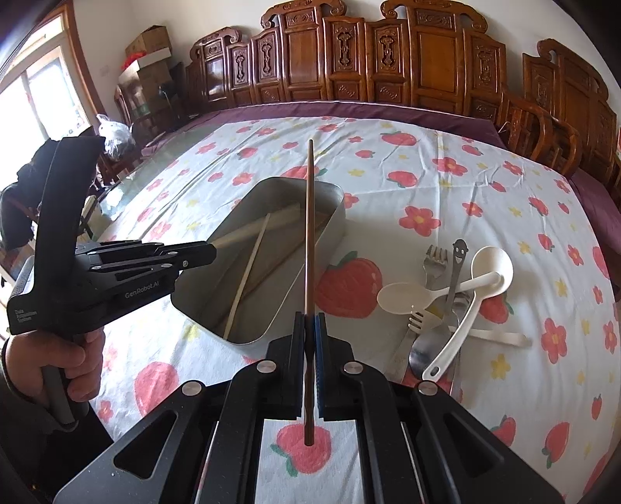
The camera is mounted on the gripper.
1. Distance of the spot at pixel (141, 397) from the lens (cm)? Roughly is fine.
19
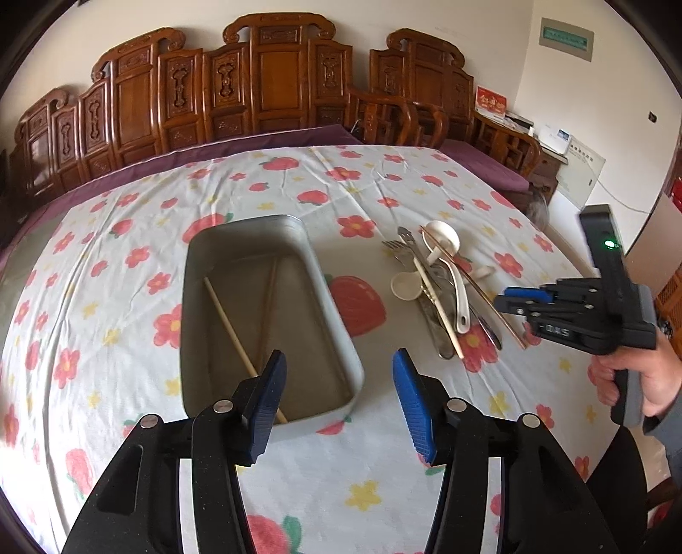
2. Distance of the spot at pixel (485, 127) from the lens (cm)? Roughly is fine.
115
